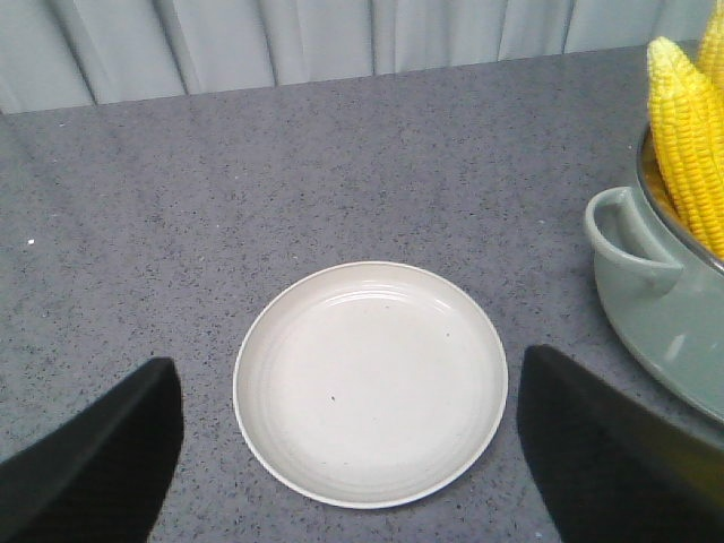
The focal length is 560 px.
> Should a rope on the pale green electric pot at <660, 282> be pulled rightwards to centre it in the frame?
no
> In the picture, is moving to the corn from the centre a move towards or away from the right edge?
towards
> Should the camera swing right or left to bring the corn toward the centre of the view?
right
